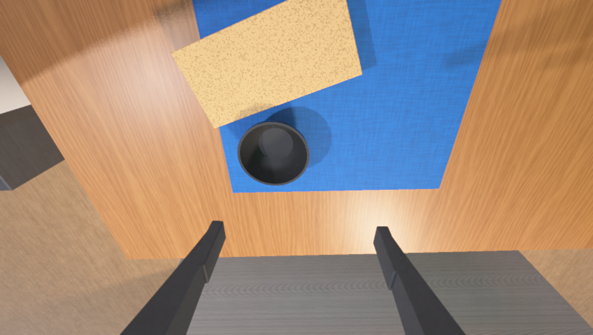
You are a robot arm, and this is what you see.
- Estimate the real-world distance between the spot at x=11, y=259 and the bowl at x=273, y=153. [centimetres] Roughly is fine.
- around 276 cm
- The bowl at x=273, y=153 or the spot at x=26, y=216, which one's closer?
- the bowl at x=273, y=153
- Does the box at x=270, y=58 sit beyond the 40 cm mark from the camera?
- no
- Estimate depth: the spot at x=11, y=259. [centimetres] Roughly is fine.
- around 188 cm
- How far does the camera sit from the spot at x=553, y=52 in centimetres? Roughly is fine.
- around 27 cm
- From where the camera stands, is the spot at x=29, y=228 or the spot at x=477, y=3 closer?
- the spot at x=477, y=3
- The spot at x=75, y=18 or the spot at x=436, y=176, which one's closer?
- the spot at x=75, y=18
